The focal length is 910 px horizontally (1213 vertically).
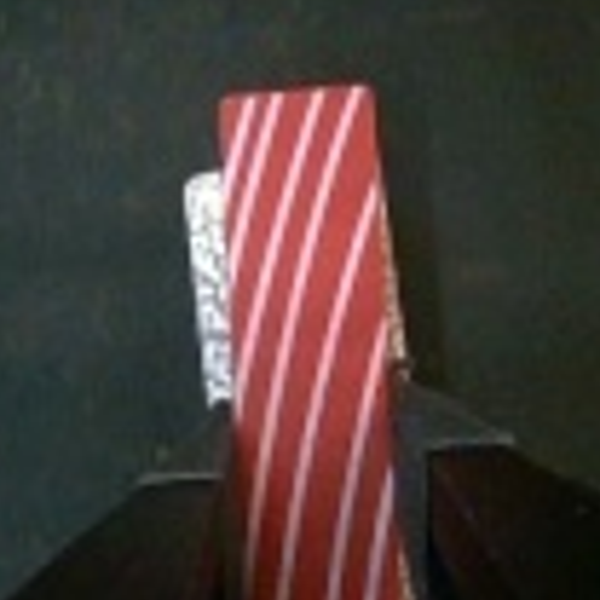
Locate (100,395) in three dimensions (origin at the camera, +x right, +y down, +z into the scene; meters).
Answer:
(-0.038, 0.014, 0.173)

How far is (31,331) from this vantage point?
6.86 inches

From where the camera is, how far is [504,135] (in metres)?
0.176

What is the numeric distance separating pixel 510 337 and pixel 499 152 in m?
0.027

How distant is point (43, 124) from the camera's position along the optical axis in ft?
0.584

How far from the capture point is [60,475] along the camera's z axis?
17.2cm

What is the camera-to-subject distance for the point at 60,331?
174 mm

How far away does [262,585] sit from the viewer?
132 mm

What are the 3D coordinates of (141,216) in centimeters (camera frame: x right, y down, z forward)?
(-3.1, -1.2, 17.6)

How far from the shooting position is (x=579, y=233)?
17.4 cm

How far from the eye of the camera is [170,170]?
0.580 ft

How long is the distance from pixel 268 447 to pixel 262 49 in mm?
69

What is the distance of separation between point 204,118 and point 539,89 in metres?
0.066

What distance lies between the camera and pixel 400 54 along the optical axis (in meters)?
0.178

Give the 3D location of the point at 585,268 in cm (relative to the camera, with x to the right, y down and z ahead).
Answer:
(5.5, -0.5, 17.4)

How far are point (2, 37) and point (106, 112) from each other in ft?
0.080
